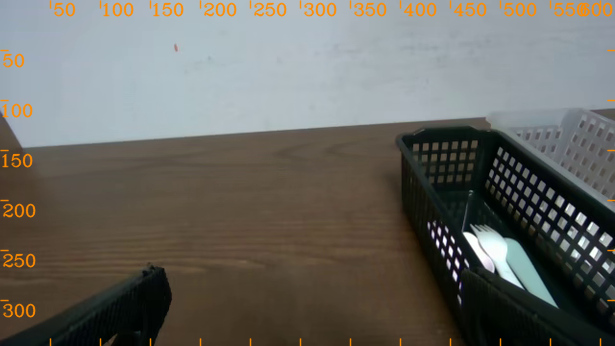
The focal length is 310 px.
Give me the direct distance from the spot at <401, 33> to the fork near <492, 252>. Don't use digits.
three hundred ninety-four millimetres

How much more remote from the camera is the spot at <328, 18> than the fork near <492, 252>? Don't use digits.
two hundred eight millimetres

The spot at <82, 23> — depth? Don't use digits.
five hundred millimetres

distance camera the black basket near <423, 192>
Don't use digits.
two hundred ninety-nine millimetres

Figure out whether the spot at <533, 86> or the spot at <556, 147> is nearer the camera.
the spot at <556, 147>

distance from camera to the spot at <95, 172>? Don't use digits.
five hundred five millimetres

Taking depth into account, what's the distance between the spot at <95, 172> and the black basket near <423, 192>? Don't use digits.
five hundred three millimetres

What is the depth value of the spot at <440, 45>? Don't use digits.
five hundred fifty-one millimetres

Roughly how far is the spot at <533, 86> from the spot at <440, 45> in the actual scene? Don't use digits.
two hundred twenty-one millimetres

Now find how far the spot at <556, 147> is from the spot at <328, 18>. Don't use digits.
three hundred eighty-eight millimetres

